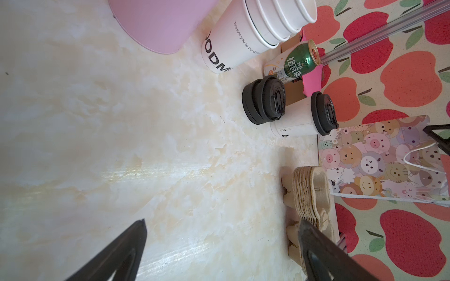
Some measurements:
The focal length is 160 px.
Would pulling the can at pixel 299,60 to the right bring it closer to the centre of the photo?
no
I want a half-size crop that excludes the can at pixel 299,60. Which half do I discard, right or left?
right
